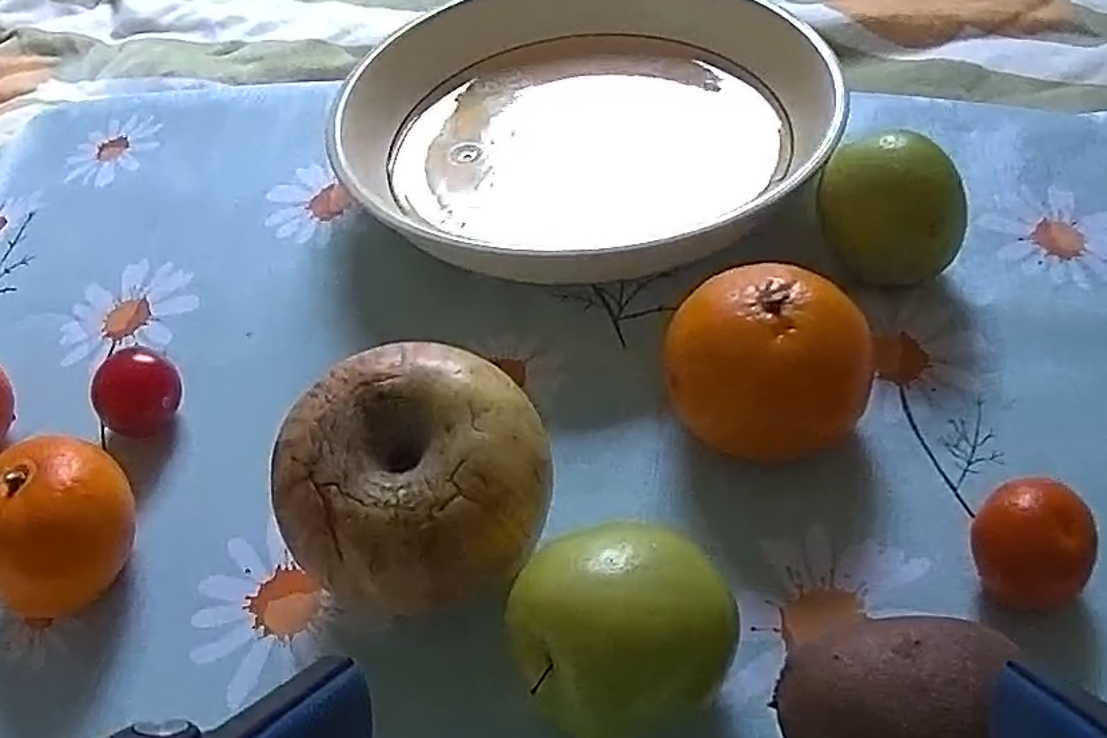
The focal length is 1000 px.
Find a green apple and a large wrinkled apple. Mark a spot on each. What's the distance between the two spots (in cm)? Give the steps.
Green apple: at (622, 634), depth ~ 22.0 cm
Large wrinkled apple: at (411, 481), depth ~ 23.3 cm
Offset in the image plane ~ 6.1 cm
Depth offset = 23.3 - 22.0 = 1.3 cm
Total distance = sqrt(offset in the image plane**2 + depth offset**2) = sqrt(6.1**2 + 1.3**2) = 6.2 cm
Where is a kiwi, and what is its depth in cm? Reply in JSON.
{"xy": [896, 707], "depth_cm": 22.0}
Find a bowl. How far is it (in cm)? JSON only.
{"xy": [589, 127], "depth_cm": 39.5}
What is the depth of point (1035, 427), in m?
0.308
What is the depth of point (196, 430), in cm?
31.2
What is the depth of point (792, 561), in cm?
28.1
